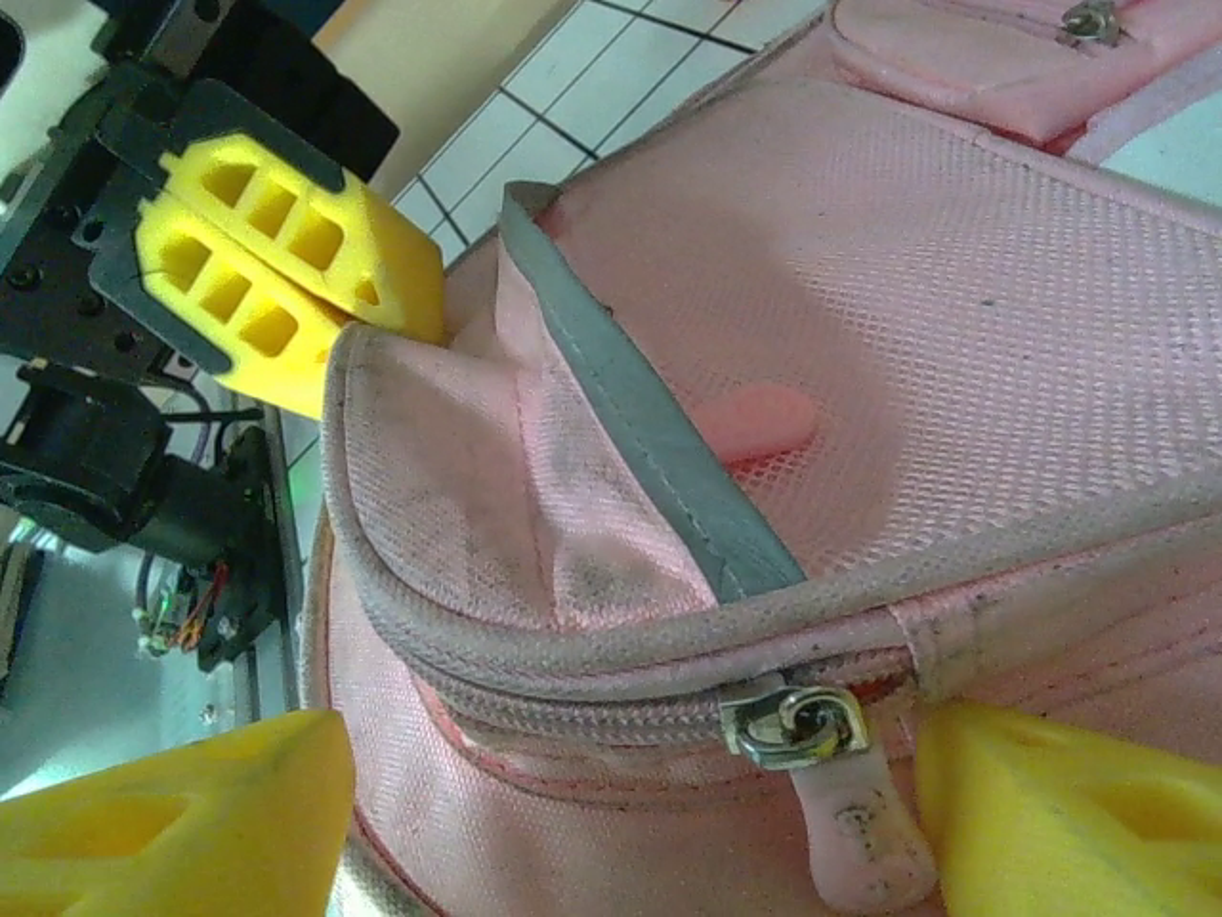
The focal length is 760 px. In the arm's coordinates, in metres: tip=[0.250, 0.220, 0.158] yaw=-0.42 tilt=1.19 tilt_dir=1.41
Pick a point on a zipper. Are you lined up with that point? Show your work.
Zipper: at (575, 690)
Spot straight below the gripper: (627, 744)
Error right in the picture ≈ 0.002 m
Error up in the picture ≈ 0.003 m
Picture right, in the arm's axes = (cos(yaw), sin(yaw)) = (cos(-0.42), sin(-0.42)) = (0.913, -0.408)
Picture up, in the arm's axes = (-sin(yaw), cos(yaw)) = (0.408, 0.913)
Move = error right * picture right + error up * picture up = 0.002 * (0.913, -0.408) + 0.003 * (0.408, 0.913) = (0.003, 0.002) m
Target = tip + move = (0.250, 0.220) + (0.003, 0.002) = (0.253, 0.222) m
Distance to move = sqrt(0.003^2 + 0.002^2) = 0.004 m
Lined up (within 0.02 m)? 0.004 < 0.02, so yes
